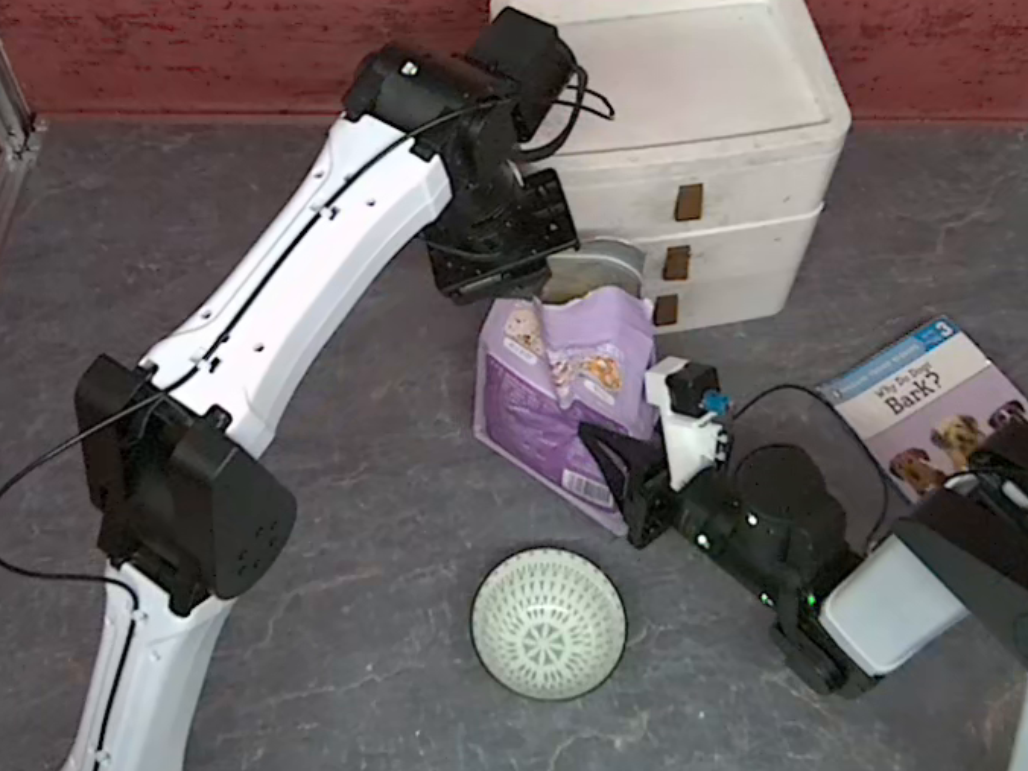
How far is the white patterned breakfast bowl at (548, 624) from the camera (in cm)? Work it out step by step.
Real span ≈ 11.7 cm
Endpoints: (494, 678), (603, 569)
Apparent span = √((603 − 494)² + (678 − 569)²) = 154 px
Focal length ≈ 1100 px
Depth = focal length × real span ÷ apparent span = 1100 × 11.7 ÷ 154 = 83.6 cm
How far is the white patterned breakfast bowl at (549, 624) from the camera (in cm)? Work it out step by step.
Real span ≈ 11.6 cm
Endpoints: (494, 568), (604, 679)
Apparent span = √((604 − 494)² + (679 − 568)²) = 156 px
Depth = focal length × real span ÷ apparent span = 1100 × 11.6 ÷ 156 = 81.8 cm
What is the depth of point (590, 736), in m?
0.827
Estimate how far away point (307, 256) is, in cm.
55.4
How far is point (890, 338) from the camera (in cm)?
105.0
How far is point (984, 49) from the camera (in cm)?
119.0
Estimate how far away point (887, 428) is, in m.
0.985
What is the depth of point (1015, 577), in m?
0.510
